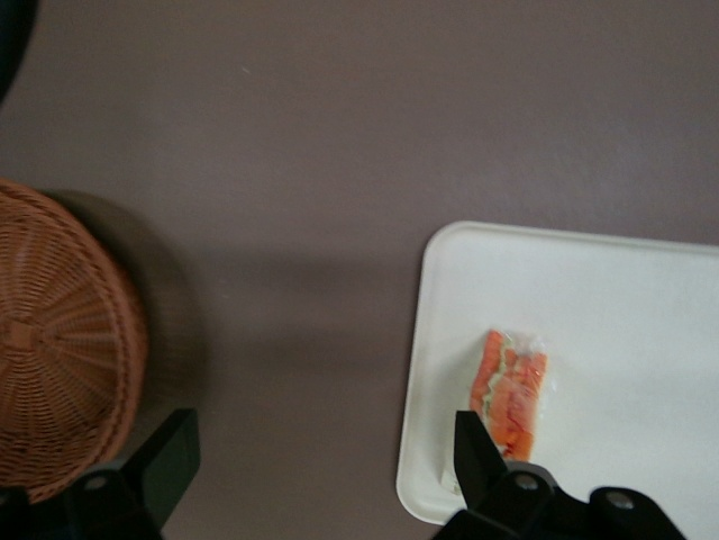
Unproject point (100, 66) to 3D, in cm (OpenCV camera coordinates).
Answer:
(-23.3, -18.6, 38.5)

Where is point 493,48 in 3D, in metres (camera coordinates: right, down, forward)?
(0.102, -0.177, 0.338)

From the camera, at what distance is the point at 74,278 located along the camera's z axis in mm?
394

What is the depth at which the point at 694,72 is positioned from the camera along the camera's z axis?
320mm

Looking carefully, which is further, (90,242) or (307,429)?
(307,429)

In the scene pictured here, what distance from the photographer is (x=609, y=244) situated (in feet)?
1.118

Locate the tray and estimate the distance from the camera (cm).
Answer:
[608, 303], 34.7 cm

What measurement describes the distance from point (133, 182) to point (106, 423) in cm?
22.2

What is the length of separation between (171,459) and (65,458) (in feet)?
1.226

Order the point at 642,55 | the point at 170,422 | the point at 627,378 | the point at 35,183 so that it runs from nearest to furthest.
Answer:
the point at 170,422 → the point at 642,55 → the point at 627,378 → the point at 35,183

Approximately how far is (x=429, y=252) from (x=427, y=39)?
0.553ft

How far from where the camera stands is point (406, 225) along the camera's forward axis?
0.364 metres

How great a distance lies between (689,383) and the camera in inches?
13.61

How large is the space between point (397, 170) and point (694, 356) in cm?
27.9

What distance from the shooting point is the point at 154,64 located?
378 millimetres

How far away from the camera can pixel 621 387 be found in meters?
0.354

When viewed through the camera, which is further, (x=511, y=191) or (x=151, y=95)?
(x=151, y=95)

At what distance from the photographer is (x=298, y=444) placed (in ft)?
1.326
